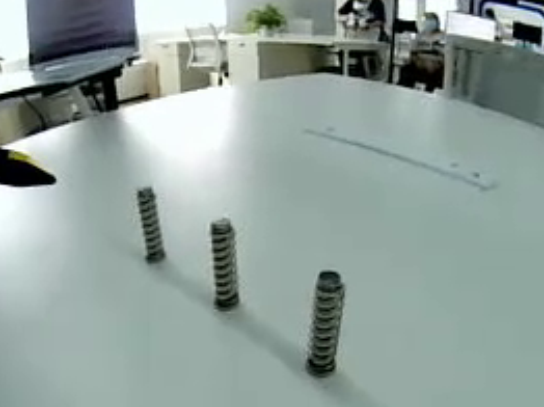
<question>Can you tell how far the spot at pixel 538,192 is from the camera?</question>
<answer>About 50.0 centimeters from the camera.</answer>
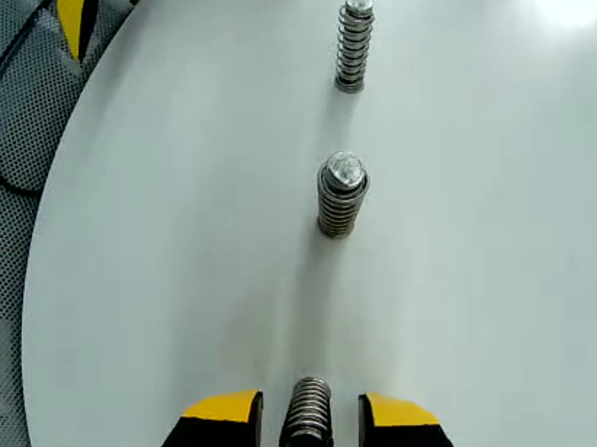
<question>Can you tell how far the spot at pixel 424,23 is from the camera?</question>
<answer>About 17.5 centimeters from the camera.</answer>
